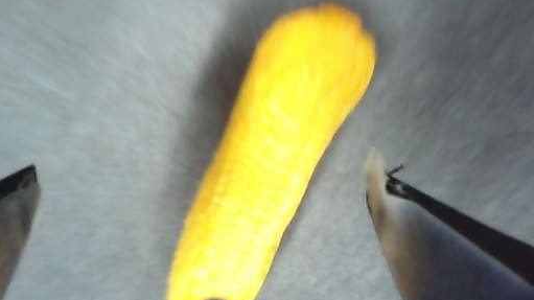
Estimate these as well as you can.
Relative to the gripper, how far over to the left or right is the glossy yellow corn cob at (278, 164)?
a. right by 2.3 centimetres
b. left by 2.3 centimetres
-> a
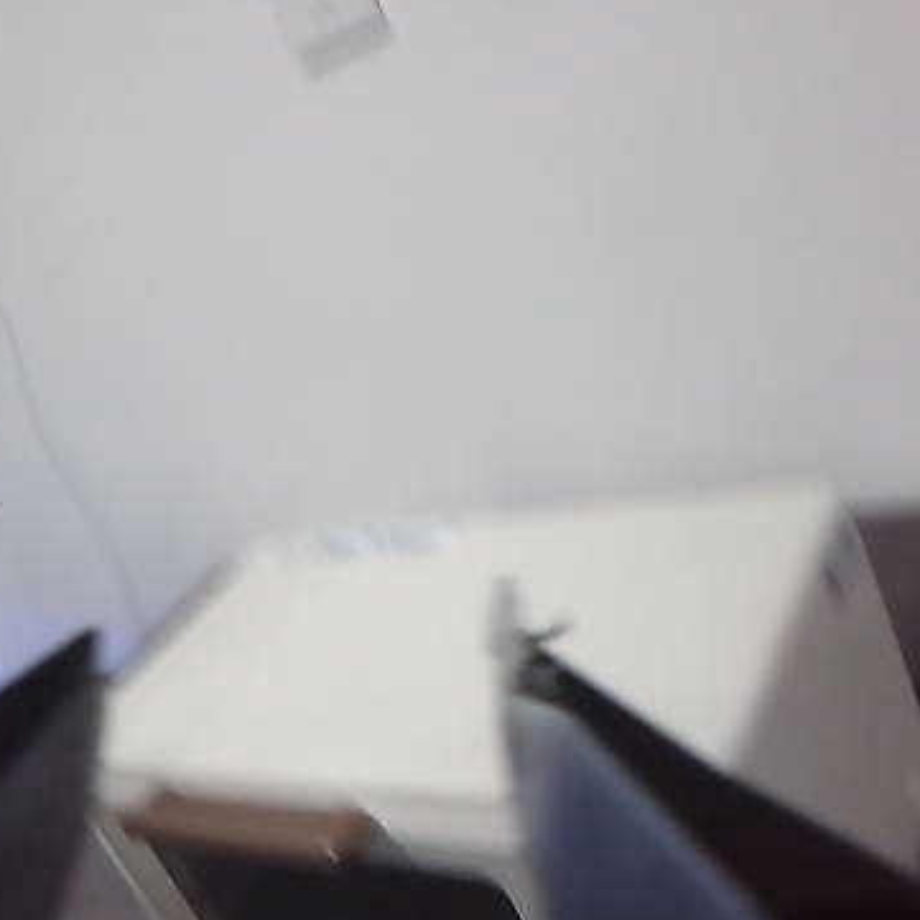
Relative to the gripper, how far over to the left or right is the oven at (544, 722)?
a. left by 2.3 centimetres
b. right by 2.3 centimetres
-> b
